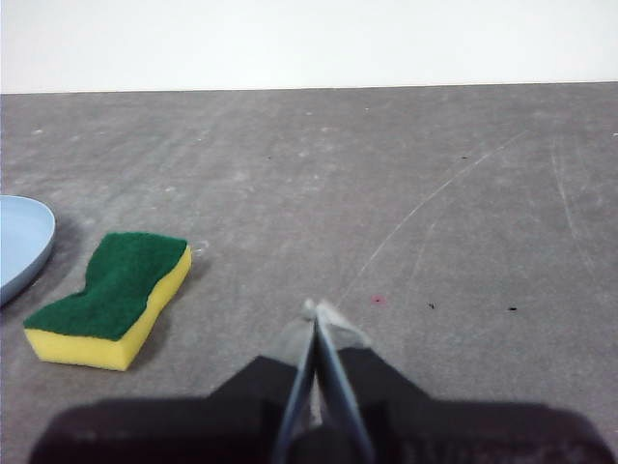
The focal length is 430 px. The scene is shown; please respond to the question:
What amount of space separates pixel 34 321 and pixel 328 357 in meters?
0.241

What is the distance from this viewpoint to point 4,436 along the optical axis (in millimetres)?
236

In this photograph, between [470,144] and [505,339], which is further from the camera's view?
[470,144]

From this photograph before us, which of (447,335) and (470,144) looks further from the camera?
(470,144)

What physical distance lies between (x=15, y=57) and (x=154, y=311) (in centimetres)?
74.7

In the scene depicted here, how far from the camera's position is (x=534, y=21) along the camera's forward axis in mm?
666

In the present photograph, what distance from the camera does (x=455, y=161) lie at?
1.603ft

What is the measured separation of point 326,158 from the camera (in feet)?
1.687

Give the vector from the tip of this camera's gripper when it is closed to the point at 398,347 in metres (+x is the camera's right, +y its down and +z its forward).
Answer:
(0.051, 0.048, 0.141)

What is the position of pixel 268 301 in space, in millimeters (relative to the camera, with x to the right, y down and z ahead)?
(-35, 51, 315)

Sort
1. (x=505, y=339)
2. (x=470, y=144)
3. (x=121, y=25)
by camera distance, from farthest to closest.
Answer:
(x=121, y=25)
(x=470, y=144)
(x=505, y=339)

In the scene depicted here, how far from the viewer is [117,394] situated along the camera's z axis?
0.256 m

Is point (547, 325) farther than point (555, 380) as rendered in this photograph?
Yes

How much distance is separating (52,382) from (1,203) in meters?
0.230

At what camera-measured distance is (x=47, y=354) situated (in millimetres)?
270

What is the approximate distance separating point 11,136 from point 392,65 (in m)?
0.589

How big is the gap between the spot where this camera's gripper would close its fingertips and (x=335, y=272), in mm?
206

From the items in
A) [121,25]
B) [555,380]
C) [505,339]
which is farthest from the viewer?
[121,25]

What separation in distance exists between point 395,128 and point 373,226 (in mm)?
244

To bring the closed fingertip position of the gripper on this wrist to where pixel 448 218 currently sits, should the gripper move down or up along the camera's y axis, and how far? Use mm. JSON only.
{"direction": "up", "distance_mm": 37}

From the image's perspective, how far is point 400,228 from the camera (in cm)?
38.3

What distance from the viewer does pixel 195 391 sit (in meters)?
0.255

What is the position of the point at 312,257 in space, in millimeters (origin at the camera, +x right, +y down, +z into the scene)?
(-4, 22, 356)

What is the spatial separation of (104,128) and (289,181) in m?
0.337

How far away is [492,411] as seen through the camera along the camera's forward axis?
57 mm

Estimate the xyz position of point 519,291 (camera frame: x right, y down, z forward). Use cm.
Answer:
(14.3, 4.3, 31.0)

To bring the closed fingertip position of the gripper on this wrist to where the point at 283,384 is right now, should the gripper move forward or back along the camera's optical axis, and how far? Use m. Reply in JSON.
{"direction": "back", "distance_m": 0.050}
